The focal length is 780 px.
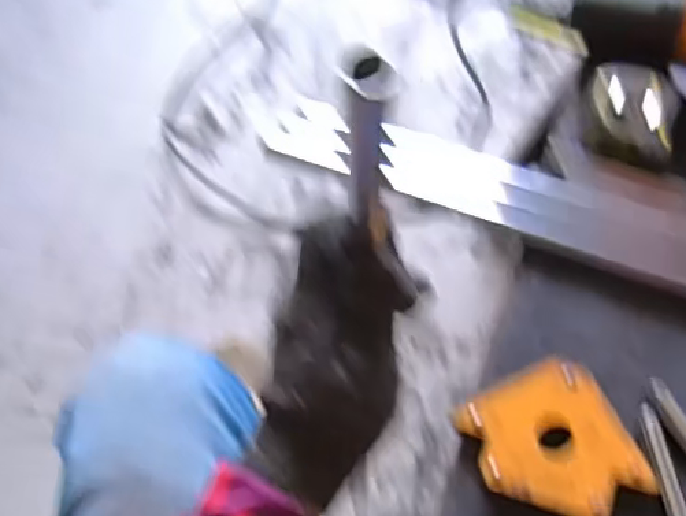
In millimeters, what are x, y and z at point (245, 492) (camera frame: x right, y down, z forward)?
(-46, 112, 374)

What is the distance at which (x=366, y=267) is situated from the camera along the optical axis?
0.374 meters

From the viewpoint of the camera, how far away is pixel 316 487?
381 millimetres

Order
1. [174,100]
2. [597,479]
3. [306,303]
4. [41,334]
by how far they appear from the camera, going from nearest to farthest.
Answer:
[306,303], [597,479], [41,334], [174,100]

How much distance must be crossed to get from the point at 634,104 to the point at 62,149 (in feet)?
2.677

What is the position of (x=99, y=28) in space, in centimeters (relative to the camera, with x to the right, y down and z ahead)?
(-37.4, -35.3, 122.2)

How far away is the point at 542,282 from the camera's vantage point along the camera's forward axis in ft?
2.096

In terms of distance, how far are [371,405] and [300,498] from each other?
0.184ft

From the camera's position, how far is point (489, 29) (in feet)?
3.940

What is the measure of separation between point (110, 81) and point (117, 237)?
0.849 feet

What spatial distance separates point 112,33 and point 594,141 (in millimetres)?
832

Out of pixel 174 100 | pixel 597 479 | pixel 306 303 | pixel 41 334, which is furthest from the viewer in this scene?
pixel 174 100

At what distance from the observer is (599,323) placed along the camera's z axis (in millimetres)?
621

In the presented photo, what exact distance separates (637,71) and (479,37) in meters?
0.569

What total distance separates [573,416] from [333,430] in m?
0.266

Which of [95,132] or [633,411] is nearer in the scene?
[633,411]

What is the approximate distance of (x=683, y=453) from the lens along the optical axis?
0.564m

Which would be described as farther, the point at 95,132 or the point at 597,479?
the point at 95,132

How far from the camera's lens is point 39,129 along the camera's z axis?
1.164 m

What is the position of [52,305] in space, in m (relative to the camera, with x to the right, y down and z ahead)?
(-0.391, 0.065, 1.070)

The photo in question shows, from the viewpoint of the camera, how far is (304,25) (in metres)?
1.220

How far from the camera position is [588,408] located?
57.5cm
